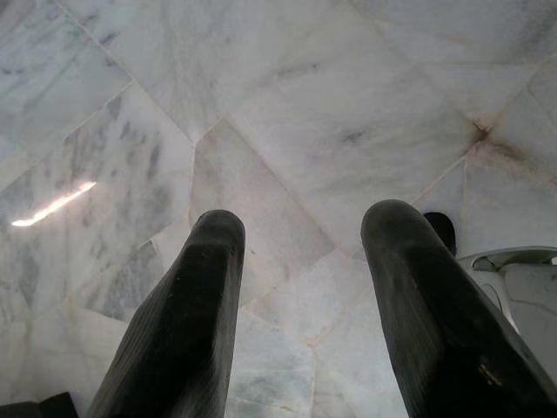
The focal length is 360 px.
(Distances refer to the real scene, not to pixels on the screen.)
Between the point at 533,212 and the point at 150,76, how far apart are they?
774 mm

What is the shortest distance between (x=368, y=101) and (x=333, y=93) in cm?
6.6

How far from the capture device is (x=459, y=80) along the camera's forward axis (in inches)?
23.52

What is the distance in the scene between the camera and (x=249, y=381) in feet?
2.25

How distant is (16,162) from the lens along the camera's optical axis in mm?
840

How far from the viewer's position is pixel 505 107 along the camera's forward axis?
1.908 ft

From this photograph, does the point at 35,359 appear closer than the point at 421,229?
No

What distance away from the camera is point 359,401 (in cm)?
63.4

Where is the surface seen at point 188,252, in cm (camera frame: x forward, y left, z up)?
(7.7, 2.0, -1.0)

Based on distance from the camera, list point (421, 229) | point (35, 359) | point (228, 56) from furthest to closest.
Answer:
1. point (35, 359)
2. point (228, 56)
3. point (421, 229)

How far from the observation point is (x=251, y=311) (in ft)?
2.25

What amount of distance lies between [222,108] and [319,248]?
1.118ft

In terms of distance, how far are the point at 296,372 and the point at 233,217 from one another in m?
0.65

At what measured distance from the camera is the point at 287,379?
66.8cm

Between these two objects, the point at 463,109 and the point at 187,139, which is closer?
the point at 463,109

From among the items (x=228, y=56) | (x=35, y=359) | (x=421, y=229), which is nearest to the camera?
(x=421, y=229)

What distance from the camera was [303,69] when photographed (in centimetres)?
66.5

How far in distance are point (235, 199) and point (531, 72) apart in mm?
559

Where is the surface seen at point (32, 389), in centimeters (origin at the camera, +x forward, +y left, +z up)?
(83.3, 59.6, -43.7)

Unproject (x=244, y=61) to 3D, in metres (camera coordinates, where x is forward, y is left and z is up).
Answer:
(0.696, 0.074, 0.291)

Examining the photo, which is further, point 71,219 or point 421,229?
point 71,219

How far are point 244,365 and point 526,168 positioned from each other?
619 mm

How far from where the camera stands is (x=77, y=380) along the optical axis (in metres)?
0.80
